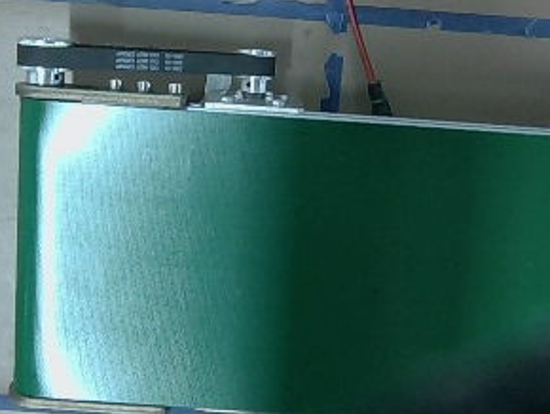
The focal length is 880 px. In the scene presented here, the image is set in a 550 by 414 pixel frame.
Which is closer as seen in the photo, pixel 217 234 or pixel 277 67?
pixel 217 234

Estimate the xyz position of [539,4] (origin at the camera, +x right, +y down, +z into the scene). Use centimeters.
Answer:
(14.2, -10.8, 46.9)

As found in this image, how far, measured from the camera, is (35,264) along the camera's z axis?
1.395ft

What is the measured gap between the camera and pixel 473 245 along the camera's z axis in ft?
1.404

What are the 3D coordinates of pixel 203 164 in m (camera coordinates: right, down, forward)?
(-0.034, -0.020, 0.415)

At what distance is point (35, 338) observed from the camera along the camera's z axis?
0.433 m

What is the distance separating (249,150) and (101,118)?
0.233ft

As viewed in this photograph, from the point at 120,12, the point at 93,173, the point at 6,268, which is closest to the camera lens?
the point at 93,173

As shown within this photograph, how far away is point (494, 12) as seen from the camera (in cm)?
47.0

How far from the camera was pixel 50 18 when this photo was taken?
0.468 meters

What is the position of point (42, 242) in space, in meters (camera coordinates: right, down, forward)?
(-0.112, 0.017, 0.423)

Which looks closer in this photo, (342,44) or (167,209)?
(167,209)

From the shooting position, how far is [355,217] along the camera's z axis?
423mm

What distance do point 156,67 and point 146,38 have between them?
58 millimetres

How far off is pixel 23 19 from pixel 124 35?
55 mm

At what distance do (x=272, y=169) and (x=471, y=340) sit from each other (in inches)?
5.12

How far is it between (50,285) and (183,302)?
65 mm

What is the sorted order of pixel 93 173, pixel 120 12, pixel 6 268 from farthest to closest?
pixel 6 268 > pixel 120 12 > pixel 93 173

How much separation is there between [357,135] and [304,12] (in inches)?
3.66

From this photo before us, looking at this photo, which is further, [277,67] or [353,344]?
[277,67]

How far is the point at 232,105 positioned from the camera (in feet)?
1.355

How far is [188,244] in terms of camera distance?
0.424 meters

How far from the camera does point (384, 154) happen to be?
16.37 inches
